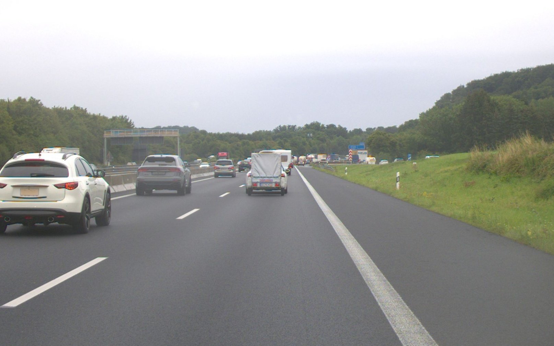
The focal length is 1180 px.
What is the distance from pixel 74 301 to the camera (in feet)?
41.5

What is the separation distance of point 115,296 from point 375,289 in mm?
3083

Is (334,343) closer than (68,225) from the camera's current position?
Yes

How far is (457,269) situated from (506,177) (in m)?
35.0

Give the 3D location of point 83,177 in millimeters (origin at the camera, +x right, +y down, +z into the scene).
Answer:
(-3766, 91, 23008)

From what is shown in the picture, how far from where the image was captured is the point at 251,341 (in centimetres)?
987

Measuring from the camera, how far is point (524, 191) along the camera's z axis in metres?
41.4

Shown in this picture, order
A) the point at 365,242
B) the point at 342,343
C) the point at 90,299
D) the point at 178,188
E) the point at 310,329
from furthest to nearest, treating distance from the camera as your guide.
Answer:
the point at 178,188 > the point at 365,242 > the point at 90,299 > the point at 310,329 > the point at 342,343

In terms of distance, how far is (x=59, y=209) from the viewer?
2219cm

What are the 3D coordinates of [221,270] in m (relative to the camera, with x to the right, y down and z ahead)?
(-0.77, 1.33, 16.16)

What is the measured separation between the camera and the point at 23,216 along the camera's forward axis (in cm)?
2212

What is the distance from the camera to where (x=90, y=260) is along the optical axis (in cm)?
1758

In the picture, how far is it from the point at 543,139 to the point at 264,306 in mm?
40521

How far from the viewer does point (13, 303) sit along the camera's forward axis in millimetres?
12440

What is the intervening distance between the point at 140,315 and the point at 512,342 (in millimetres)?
3595

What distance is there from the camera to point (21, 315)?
11472mm

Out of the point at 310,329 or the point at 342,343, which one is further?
the point at 310,329

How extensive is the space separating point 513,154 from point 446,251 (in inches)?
1344

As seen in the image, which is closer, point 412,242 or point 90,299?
point 90,299

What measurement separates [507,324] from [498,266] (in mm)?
6046

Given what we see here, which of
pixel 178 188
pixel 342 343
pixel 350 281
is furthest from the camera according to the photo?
pixel 178 188

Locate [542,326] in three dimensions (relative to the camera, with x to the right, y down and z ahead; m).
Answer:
(2.49, 1.43, 10.99)

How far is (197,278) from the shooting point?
1489 centimetres
